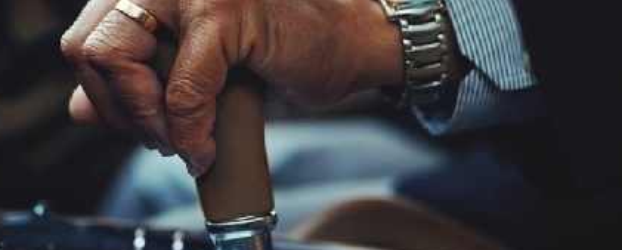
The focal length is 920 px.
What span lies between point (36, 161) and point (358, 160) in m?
0.46

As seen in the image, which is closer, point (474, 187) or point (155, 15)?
point (155, 15)

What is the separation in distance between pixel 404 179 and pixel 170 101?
571 mm

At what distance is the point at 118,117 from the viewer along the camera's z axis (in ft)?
1.75

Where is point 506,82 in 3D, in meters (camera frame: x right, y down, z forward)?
(0.14, -0.03, 0.67)

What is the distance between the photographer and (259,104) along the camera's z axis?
1.73ft

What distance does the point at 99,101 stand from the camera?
528mm

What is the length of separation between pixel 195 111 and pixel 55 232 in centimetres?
20

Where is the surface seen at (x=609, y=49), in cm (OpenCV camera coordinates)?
(22, -6, 70)

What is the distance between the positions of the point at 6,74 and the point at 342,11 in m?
0.77

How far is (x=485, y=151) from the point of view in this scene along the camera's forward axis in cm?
107

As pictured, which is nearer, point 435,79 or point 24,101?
point 435,79

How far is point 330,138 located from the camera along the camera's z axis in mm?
1340

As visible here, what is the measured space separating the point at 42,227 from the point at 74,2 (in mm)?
620

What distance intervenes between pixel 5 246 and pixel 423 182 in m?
0.53

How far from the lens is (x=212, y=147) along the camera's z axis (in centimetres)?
50

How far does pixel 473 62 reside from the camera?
0.65 meters

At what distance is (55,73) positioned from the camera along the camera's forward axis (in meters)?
1.29

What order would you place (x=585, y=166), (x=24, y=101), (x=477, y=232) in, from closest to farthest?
(x=585, y=166)
(x=477, y=232)
(x=24, y=101)

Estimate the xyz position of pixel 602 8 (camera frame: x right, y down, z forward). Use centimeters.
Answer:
(22, -9, 70)

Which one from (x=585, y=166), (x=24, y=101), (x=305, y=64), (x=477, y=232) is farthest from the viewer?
(x=24, y=101)

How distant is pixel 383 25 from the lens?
629mm

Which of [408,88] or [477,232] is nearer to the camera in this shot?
[408,88]
